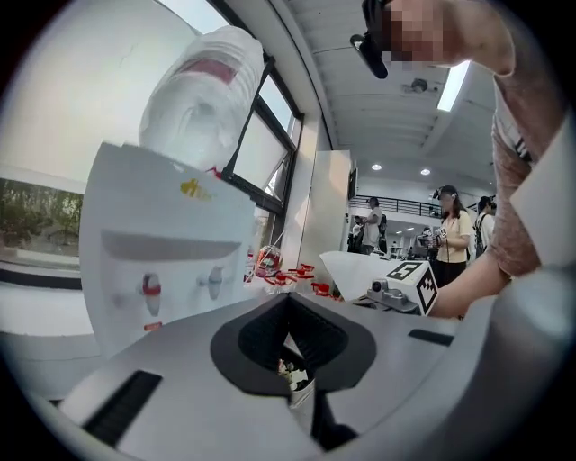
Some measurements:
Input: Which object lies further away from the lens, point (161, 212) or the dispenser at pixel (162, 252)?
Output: the dispenser at pixel (162, 252)
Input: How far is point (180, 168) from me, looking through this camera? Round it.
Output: 15 cm
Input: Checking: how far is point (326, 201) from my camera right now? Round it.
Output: 144 cm
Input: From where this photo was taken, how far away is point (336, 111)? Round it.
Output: 179 cm
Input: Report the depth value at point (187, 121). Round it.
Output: 17 cm
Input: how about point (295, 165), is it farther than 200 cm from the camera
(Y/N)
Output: N
